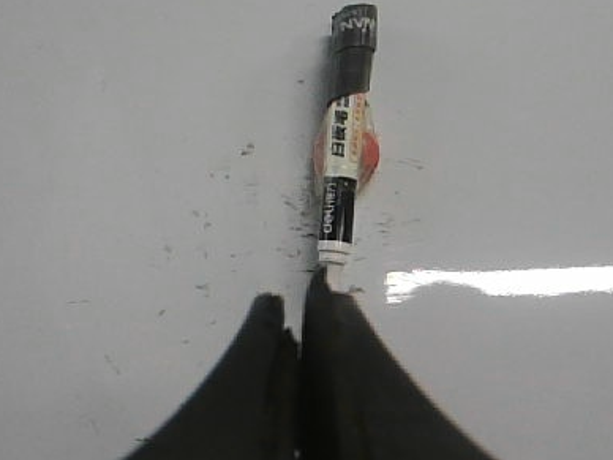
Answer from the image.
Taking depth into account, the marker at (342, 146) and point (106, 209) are 11.5 centimetres apart.
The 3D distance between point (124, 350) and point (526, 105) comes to 21.4 centimetres.
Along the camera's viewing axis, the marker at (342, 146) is 33.1 centimetres out.
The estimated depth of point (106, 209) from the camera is 35.9 centimetres.
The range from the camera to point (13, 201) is 36.2 centimetres.
